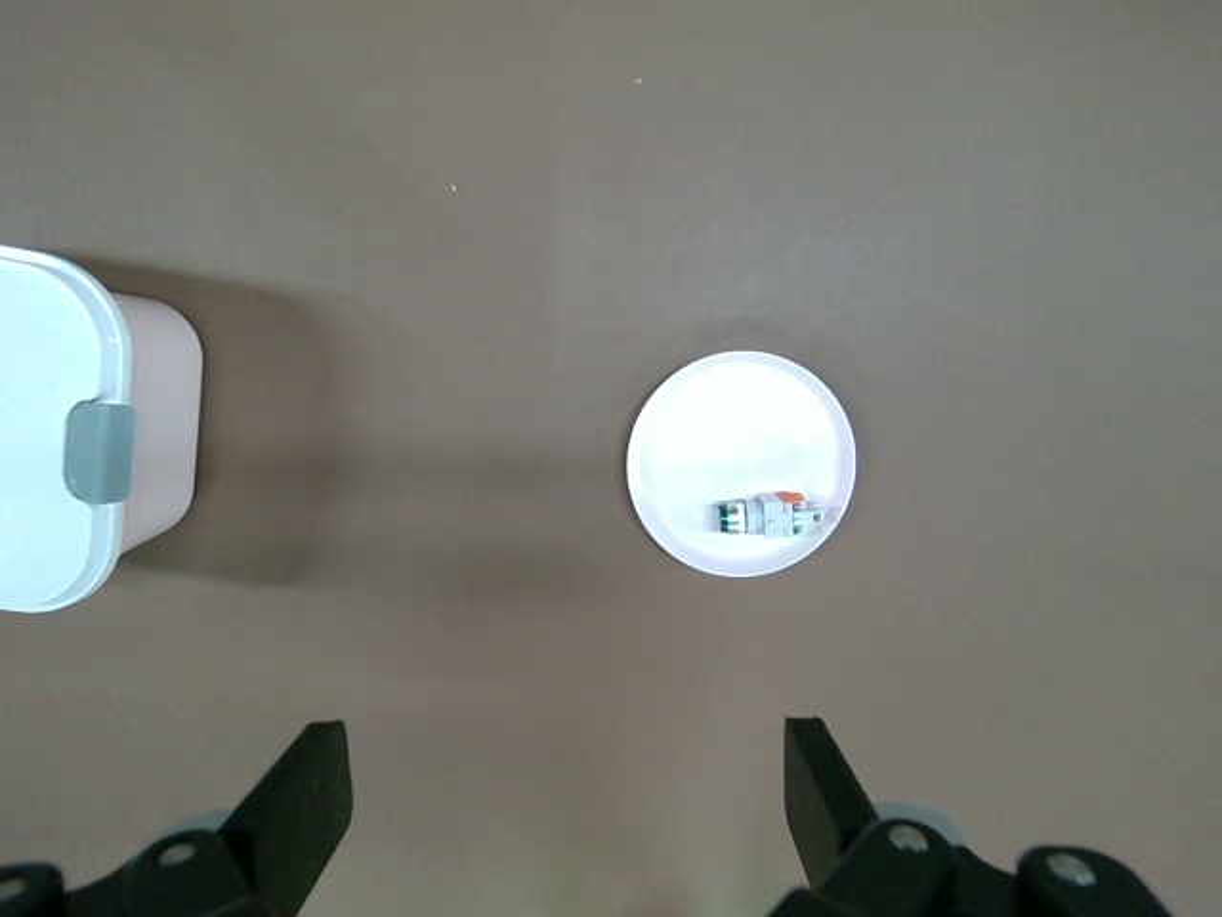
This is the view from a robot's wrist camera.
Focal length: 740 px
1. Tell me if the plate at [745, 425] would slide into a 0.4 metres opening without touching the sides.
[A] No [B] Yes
B
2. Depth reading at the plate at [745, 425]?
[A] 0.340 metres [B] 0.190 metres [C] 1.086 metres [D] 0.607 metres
D
